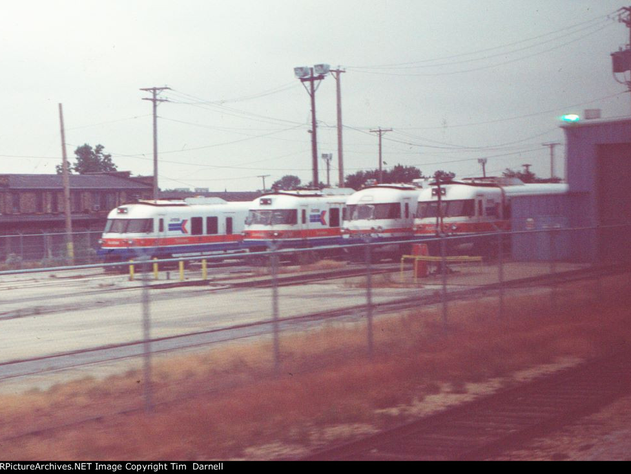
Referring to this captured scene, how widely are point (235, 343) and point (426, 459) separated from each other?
324 cm

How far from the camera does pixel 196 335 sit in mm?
9280

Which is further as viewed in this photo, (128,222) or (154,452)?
(128,222)

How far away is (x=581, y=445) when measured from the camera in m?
7.67

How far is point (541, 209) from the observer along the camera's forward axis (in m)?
30.1

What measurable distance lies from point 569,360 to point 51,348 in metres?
7.95

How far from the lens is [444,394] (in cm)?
1002

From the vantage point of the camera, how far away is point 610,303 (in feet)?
56.6

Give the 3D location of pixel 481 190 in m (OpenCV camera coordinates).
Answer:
(6.99, -1.96, 34.16)

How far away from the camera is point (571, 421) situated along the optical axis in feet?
28.3

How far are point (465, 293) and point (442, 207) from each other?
825 inches

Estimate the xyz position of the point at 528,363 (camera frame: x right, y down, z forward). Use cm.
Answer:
(321, 189, 1220)

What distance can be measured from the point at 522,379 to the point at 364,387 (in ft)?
7.45

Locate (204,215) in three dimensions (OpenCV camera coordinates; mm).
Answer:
(-5004, -960, 36527)

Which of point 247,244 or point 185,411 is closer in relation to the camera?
point 185,411

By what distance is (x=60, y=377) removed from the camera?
26.3 feet

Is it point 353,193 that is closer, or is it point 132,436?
point 132,436

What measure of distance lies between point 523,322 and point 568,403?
17.7ft

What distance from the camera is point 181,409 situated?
347 inches

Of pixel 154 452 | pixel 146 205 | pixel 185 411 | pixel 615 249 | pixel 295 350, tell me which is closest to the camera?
pixel 154 452

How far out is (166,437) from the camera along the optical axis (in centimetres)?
782

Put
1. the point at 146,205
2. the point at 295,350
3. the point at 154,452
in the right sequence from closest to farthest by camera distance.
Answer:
the point at 154,452
the point at 295,350
the point at 146,205

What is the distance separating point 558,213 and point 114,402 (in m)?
23.7
